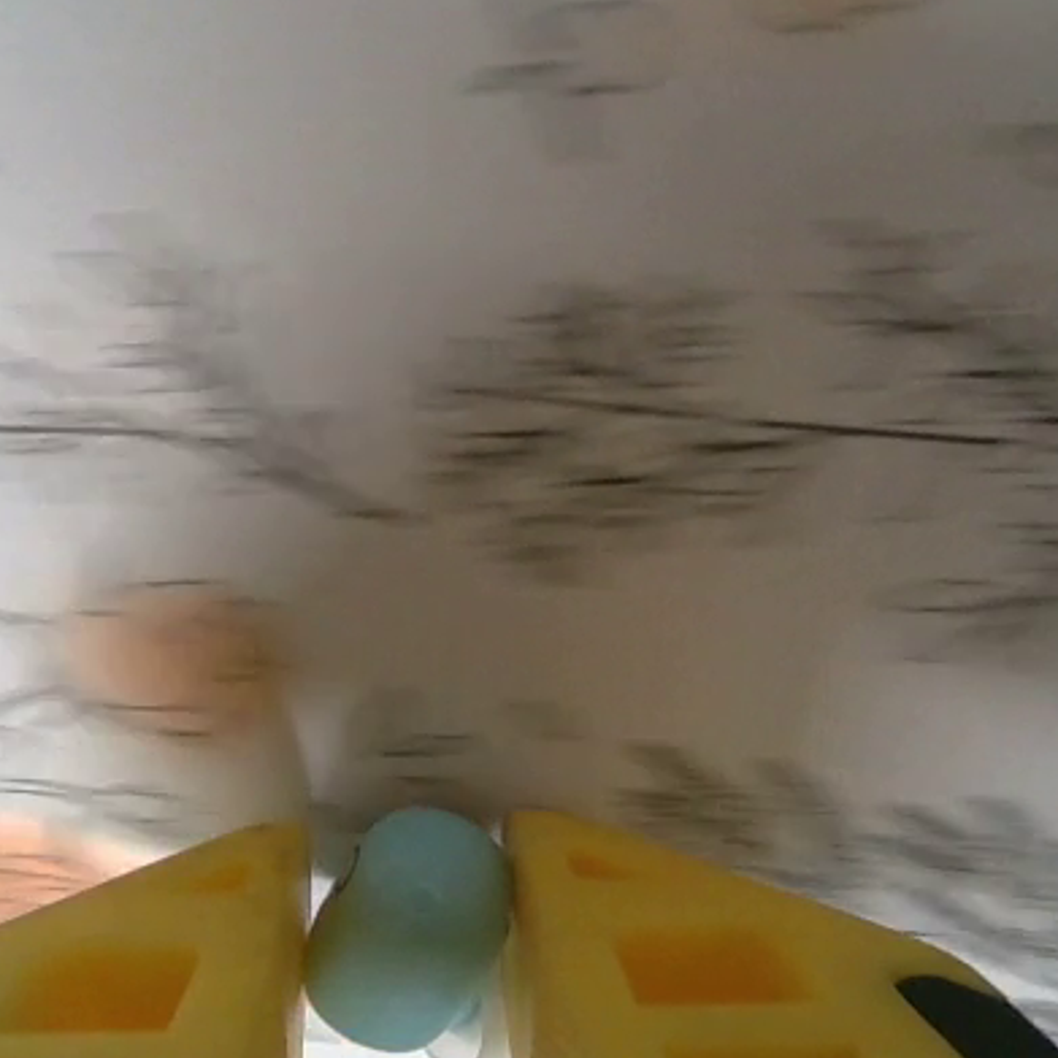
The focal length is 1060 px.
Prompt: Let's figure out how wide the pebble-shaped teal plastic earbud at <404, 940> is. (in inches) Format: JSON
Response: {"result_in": 0.5}

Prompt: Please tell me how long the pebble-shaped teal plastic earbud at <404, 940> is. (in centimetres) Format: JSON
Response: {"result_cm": 2.0}

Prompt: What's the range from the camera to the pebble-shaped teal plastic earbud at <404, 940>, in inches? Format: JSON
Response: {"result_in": 3.3}

